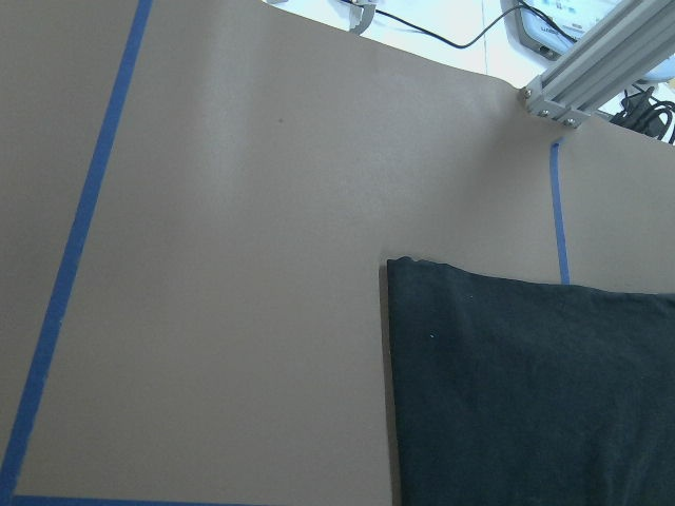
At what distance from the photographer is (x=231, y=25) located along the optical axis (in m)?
0.447

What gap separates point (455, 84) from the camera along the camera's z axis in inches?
20.71

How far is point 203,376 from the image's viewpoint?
334 mm

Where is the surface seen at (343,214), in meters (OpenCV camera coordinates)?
(0.004, -0.036, 0.422)

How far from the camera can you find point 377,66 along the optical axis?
49.6 centimetres

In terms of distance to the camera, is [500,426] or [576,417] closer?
[500,426]

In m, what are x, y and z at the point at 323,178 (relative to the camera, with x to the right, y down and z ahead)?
(-0.013, -0.067, 0.427)

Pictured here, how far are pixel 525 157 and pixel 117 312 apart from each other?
427 mm

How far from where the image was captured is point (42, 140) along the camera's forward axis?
1.146 ft

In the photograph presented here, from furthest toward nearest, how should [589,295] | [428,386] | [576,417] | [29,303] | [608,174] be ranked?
[608,174] → [589,295] → [576,417] → [428,386] → [29,303]

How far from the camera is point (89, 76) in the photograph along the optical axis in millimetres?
379

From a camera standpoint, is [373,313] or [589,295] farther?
[589,295]

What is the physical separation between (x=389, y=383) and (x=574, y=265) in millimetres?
253

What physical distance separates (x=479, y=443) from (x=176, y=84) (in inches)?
14.89

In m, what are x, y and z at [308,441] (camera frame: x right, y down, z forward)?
(-0.021, 0.130, 0.344)

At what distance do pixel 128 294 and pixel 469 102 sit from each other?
39.0cm

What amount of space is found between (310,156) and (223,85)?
0.313 ft

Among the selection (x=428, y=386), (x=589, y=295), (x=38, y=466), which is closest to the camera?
(x=38, y=466)

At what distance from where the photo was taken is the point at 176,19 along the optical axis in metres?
0.427

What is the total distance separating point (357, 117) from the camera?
0.464m

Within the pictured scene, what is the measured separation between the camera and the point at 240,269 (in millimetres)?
370

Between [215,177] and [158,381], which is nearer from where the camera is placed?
[158,381]

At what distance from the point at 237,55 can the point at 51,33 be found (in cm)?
14.6
